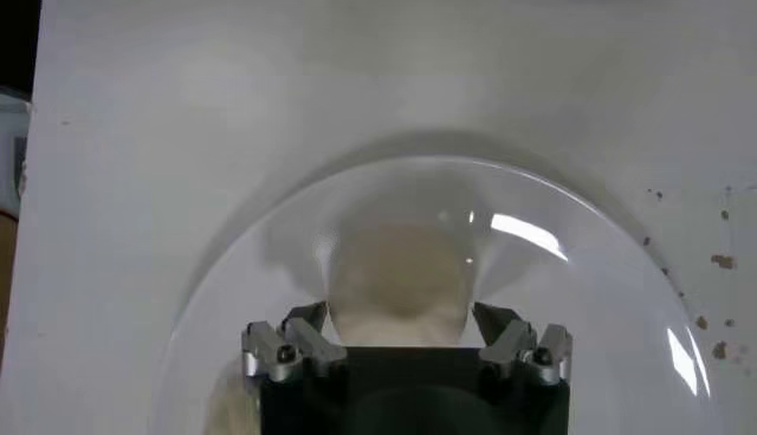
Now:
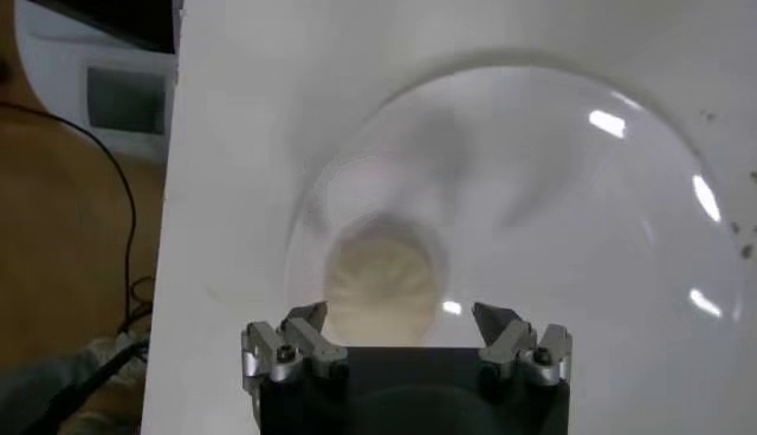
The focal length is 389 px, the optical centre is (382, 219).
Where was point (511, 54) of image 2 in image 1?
[424, 136]
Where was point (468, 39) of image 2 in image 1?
[374, 121]
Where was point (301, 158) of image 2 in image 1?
[181, 272]
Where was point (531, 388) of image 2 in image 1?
on the gripper
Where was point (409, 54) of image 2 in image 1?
[306, 142]
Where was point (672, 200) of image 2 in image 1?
[625, 298]
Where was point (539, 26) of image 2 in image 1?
[455, 102]
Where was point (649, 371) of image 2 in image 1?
out of view
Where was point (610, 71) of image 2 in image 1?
[540, 149]
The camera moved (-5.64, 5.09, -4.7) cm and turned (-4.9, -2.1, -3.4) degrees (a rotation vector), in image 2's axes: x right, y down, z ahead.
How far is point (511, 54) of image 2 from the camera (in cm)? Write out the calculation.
In image 1: (424, 136)
Lens distortion: small
Without the rotation = (424, 136) rotated by (4.9, 2.1, 3.4) degrees = (446, 103)
Disparity in x = 446 - 511 = -65 px
Pixels from centre = 446 - 382 = 64 px
Depth = (focal length × move right - pixels from centre × move ahead) / disparity = (389 × (-5.64) - 64 × (-4.7)) / (-65) = (-2193.96 - (-300.8)) / (-65) = -1893.16 / (-65) = 29.1 cm
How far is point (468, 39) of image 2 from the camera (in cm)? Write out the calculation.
In image 1: (374, 121)
Lens distortion: small
Without the rotation = (374, 121) rotated by (4.9, 2.1, 3.4) degrees = (395, 85)
Disparity in x = 395 - 468 = -73 px
Pixels from centre = 395 - 382 = 13 px
Depth = (focal length × move right - pixels from centre × move ahead) / disparity = (389 × (-5.64) - 13 × (-4.7)) / (-73) = (-2193.96 - (-61.1)) / (-73) = -2132.86 / (-73) = 29.2 cm
